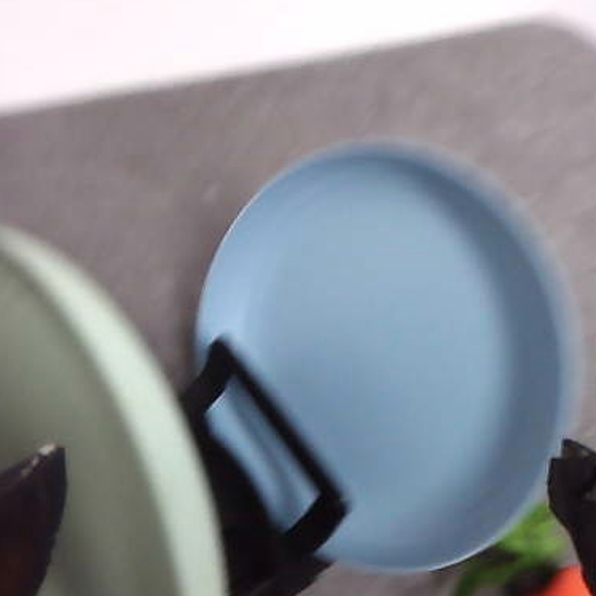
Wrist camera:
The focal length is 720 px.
How far forward along the tool axis does the green plate at (31, 400) sit relative to the gripper's fingertips?
A) 223mm
B) 108mm
Answer: B)
Could you work out how far sideways the hand must move to line up with the green plate at (31, 400)?
A) 96mm right
B) 96mm left
Answer: B)
